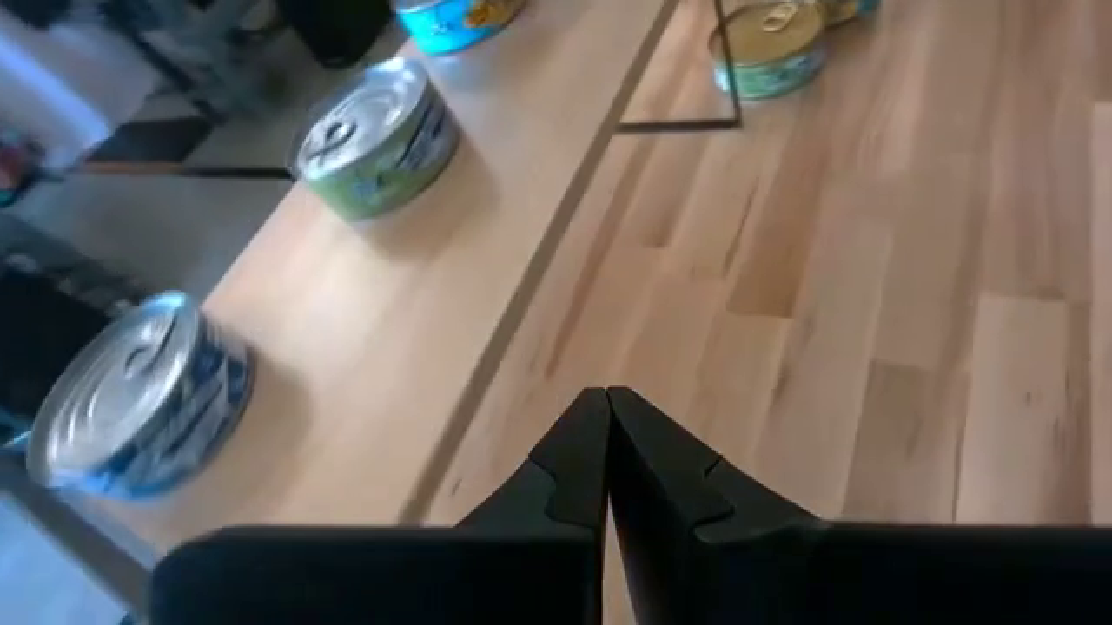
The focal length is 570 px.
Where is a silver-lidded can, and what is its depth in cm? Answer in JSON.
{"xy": [376, 141], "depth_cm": 26.2}
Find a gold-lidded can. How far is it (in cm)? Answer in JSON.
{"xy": [774, 32], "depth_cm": 42.6}
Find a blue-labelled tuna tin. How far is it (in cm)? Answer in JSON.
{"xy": [145, 405], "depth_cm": 21.8}
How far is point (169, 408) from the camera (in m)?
0.217
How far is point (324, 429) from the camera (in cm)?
21.8
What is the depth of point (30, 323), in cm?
203.8
